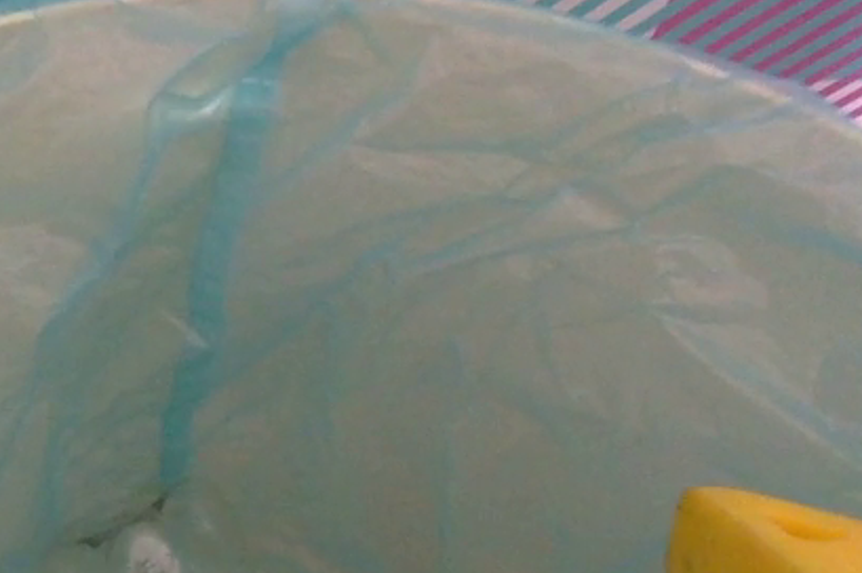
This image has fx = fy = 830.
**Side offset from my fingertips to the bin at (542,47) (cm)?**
Roughly 4.2 centimetres right for the bin at (542,47).

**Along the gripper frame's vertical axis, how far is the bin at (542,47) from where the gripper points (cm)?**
The gripper should go 3.3 centimetres up.

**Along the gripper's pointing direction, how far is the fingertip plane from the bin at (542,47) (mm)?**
Approximately 88 millimetres.

